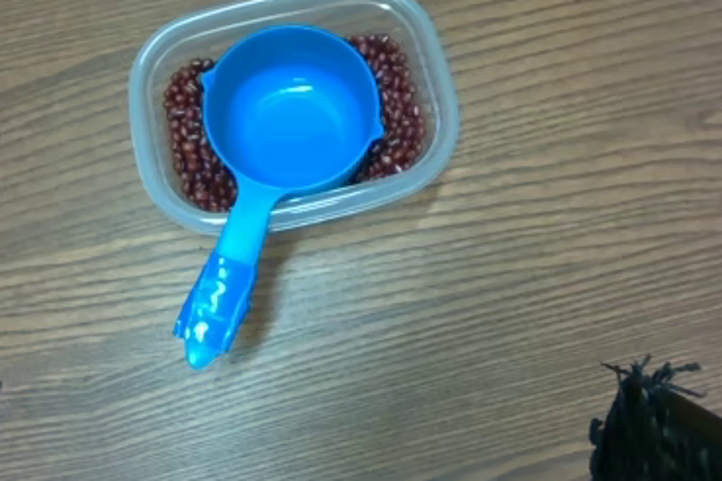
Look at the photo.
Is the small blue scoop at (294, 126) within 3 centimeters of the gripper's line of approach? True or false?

False.

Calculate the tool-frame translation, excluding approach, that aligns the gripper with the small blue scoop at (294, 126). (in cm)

Move 0.7 centimeters to the left and 5.4 centimeters down.

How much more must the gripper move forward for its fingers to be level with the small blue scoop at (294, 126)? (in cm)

Roughly 27.0 centimeters ahead of the tips.

